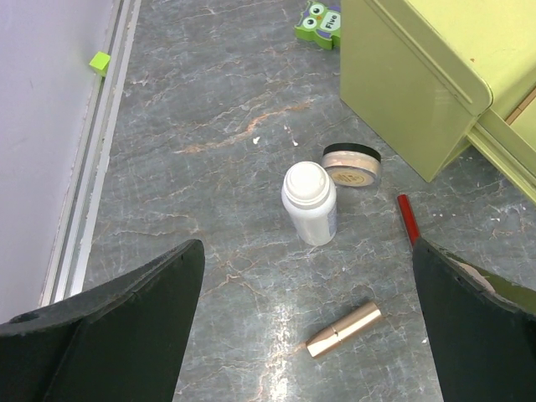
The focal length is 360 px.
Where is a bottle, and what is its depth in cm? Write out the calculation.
Position in the image: (309, 201)
Opposite edges: (282, 203), (336, 203)
Span in pixels = 336 - 282 = 54 px
Physical span ~ 4.1 cm
Distance = focal length * physical span / span in pixels = 360 * 4.1 / 54 = 27.3 cm
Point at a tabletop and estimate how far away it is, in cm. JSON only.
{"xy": [202, 126], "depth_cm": 44.7}
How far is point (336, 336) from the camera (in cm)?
35.1
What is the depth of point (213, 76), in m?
0.467
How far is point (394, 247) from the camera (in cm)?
38.9
